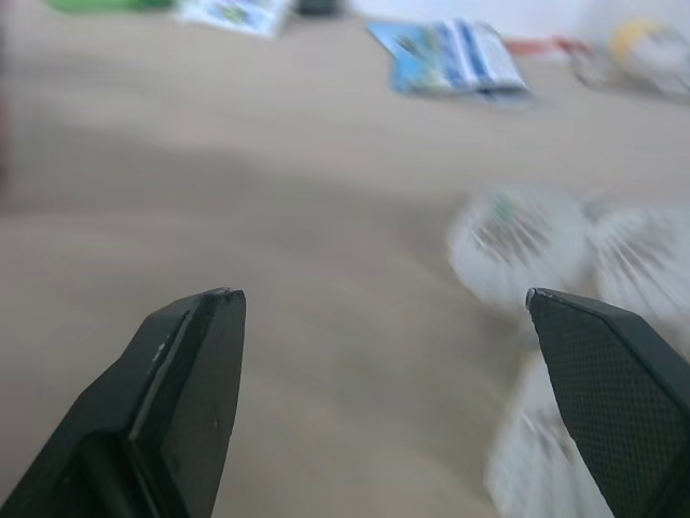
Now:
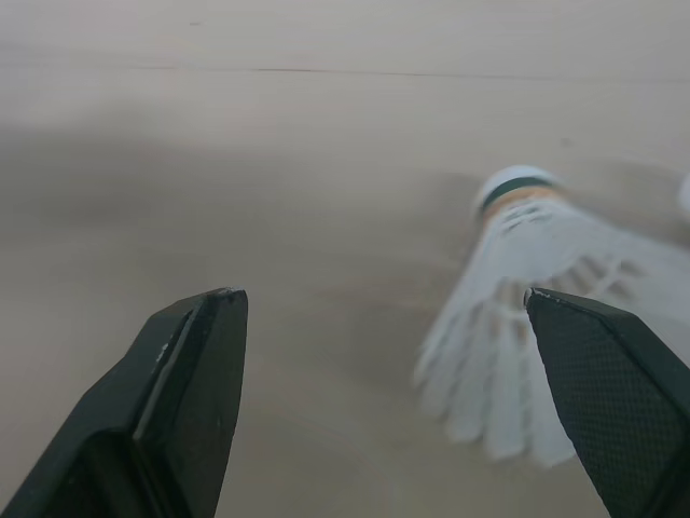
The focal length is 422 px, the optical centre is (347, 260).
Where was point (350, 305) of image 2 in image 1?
[419, 235]
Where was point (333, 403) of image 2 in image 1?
[416, 262]
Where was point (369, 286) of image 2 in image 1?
[427, 230]
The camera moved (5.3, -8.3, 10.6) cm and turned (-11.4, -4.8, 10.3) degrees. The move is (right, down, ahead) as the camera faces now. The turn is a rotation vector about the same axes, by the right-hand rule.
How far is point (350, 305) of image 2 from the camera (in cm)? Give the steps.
Match in image 1: (419, 235)
Lens distortion: small
With the camera's turn undone = (419, 235) rotated by (11.4, 4.8, -10.3) degrees = (445, 131)
Disparity in y = 131 − 305 = -174 px
Pixels from centre = 131 − 260 = -129 px
Depth = (focal length × move down − pixels from centre × move ahead) ÷ disparity = (422 × (-8.3) − (-129) × 10.6) ÷ (-174) = (-3502.6 − (-1367.4)) ÷ (-174) = -2135.2 ÷ (-174) = 12.3 cm
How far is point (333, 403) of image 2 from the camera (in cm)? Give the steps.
Match in image 1: (416, 262)
Lens distortion: small
With the camera's turn undone = (416, 262) rotated by (11.4, 4.8, -10.3) degrees = (446, 160)
Disparity in y = 160 − 403 = -243 px
Pixels from centre = 160 − 260 = -100 px
Depth = (focal length × move down − pixels from centre × move ahead) ÷ disparity = (422 × (-8.3) − (-100) × 10.6) ÷ (-243) = (-3502.6 − (-1060)) ÷ (-243) = -2442.6 ÷ (-243) = 10.1 cm
